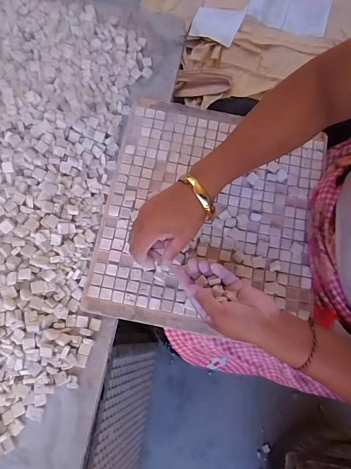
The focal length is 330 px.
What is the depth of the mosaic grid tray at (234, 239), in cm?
50.1
